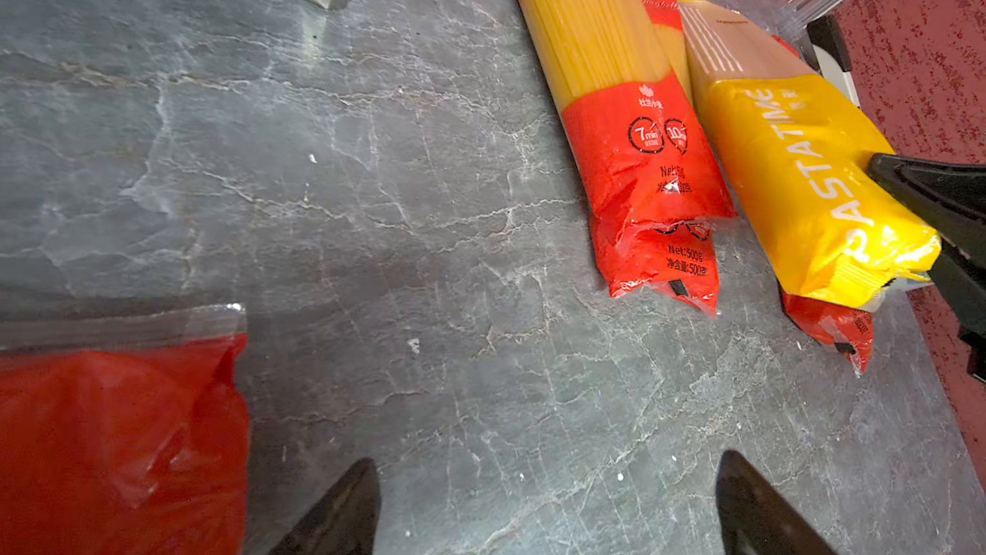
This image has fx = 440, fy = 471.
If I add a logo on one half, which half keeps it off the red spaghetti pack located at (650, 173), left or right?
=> left
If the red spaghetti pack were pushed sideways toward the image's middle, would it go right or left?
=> left
